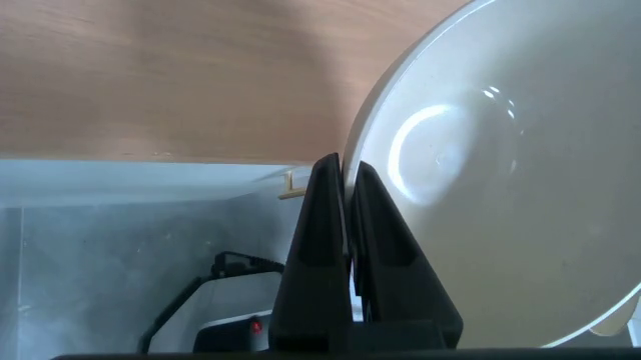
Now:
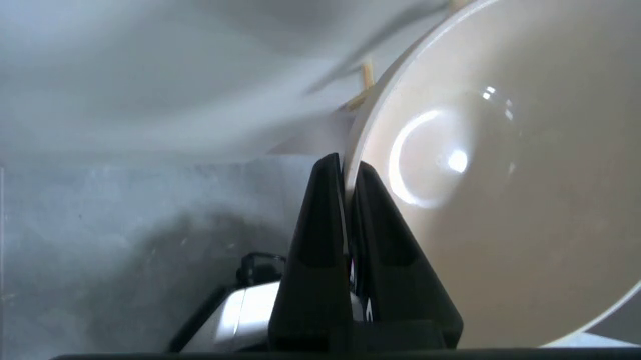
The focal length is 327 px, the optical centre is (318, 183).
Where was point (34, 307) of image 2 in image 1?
[44, 316]
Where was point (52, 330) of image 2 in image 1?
[58, 336]
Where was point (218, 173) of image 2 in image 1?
[204, 202]
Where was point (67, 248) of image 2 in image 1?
[73, 267]
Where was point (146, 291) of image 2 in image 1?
[138, 303]
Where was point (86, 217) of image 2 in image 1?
[89, 241]
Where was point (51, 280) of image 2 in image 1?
[59, 294]
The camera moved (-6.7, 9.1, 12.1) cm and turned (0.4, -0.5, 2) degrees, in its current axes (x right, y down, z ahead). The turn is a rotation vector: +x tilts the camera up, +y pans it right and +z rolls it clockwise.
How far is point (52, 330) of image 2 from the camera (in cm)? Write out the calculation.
Match in image 1: (58, 336)
Lens distortion: small
With the camera's turn undone = (58, 336) rotated by (-0.4, 0.5, -2) degrees = (67, 347)
Parallax in y = 347 - 330 = 17 px
Pixels from centre = 347 - 183 = 164 px
Depth = (focal length · move down - pixels from centre · move ahead) / parallax = (327 · 9.1 - 164 · 12.1) / 17 = (2975.7 - 1984.4) / 17 = 991.3 / 17 = 58.3 cm
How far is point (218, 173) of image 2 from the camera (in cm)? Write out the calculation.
Match in image 1: (204, 202)
Lens distortion: small
With the camera's turn undone = (204, 202) rotated by (-0.4, 0.5, -2) degrees = (208, 208)
Parallax in y = 208 - 173 = 35 px
Pixels from centre = 208 - 183 = 25 px
Depth = (focal length · move down - pixels from centre · move ahead) / parallax = (327 · 9.1 - 25 · 12.1) / 35 = (2975.7 - 302.5) / 35 = 2673.2 / 35 = 76.4 cm
